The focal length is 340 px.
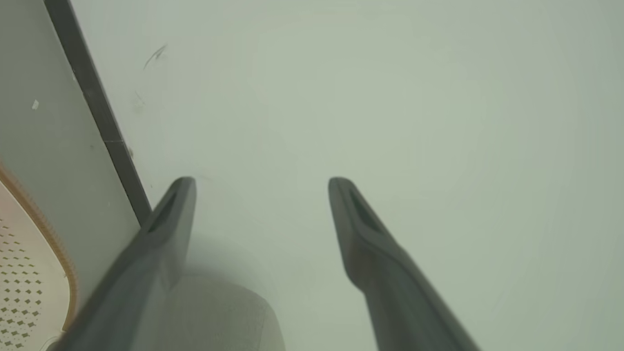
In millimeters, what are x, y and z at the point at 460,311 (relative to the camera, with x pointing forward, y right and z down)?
(832, 328, 301)

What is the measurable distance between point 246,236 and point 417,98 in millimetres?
464

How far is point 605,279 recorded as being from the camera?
2.461ft

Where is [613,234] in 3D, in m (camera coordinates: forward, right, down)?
(0.689, 0.554, 0.108)

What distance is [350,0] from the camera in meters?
0.482

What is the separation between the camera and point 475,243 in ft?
2.387

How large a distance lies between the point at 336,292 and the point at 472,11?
25.62 inches

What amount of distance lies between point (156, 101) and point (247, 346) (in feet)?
1.541

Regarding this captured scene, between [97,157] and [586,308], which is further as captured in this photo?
[586,308]

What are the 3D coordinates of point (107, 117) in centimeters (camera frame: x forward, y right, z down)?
(61.2, -40.2, -11.1)

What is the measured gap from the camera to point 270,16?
0.498 meters

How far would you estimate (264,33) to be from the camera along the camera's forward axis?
0.513 meters

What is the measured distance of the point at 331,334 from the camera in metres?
0.953

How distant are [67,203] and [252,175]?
1.110 feet

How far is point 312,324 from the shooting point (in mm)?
936

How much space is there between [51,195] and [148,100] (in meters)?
0.231

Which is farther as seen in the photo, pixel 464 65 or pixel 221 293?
pixel 221 293

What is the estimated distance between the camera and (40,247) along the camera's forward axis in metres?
0.358

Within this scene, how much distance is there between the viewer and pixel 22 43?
0.447m

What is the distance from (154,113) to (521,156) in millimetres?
653

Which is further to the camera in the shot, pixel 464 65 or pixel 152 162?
pixel 152 162
